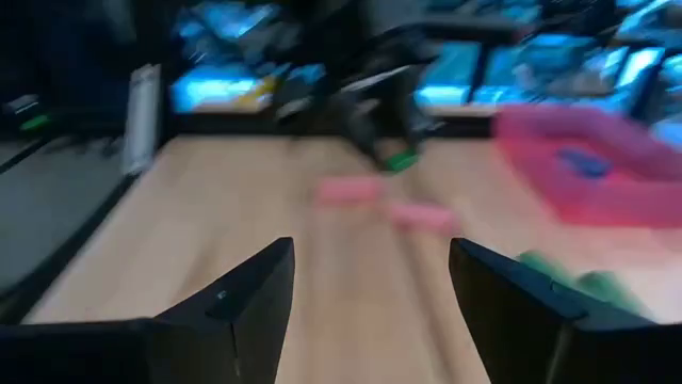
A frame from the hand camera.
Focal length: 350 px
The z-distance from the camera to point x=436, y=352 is 11 inches.
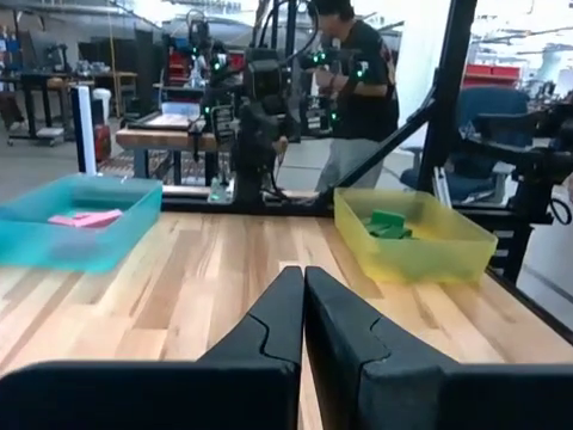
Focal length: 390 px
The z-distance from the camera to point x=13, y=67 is 174 inches.
